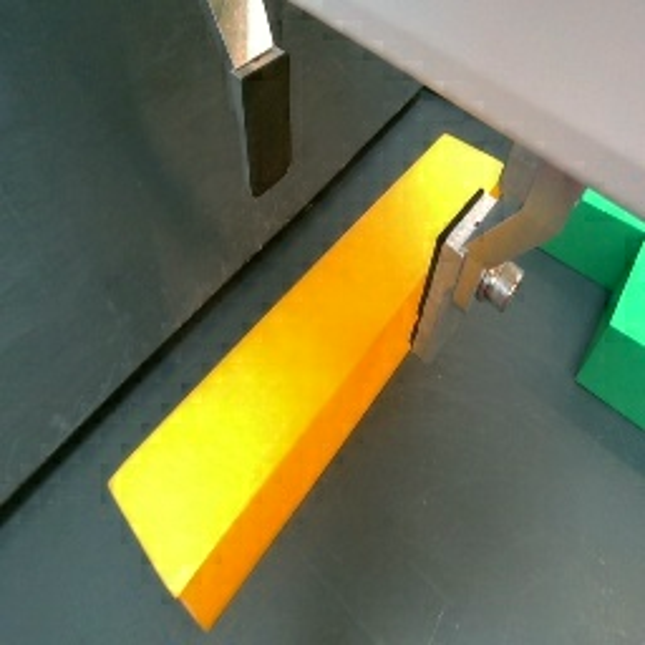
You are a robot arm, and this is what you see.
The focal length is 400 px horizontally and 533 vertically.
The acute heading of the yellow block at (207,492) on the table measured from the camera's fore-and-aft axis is 43°.
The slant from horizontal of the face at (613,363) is 90°.
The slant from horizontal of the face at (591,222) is 88°.
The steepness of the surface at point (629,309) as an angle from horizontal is 1°.
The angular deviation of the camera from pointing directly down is 41°.
